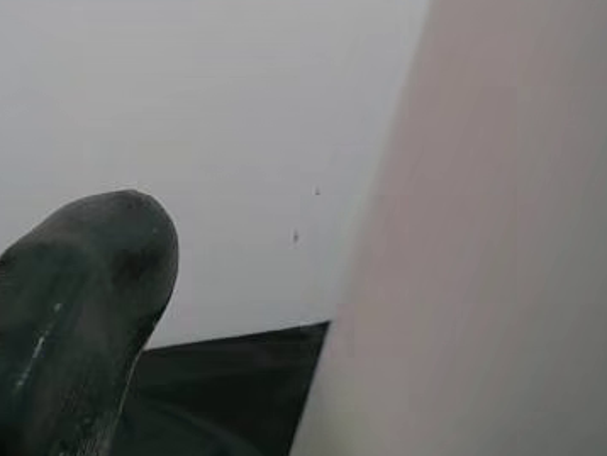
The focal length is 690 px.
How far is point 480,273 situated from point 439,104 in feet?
0.052

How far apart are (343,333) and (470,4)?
3.6 cm

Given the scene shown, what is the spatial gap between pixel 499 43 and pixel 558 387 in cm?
3.3

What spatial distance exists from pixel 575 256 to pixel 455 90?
18mm

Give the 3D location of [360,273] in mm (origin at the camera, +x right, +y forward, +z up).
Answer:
(6, 71, -5)

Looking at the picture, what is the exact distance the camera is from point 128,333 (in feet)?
0.256

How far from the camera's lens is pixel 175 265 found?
0.314ft

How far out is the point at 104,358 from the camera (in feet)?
0.229

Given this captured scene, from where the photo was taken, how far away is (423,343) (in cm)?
6.8

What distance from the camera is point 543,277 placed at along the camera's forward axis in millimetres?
62

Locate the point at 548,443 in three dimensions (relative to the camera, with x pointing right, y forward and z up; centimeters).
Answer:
(2.4, 6.9, -2.1)

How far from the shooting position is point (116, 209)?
0.087m

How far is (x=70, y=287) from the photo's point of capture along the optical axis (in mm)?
68

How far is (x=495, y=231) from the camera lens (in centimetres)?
6.2

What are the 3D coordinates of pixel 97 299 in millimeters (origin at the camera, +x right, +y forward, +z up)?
(-21, 71, -7)

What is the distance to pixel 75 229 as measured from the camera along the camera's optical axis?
77 mm

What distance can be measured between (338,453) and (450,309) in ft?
0.074

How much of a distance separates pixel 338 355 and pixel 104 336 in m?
0.024
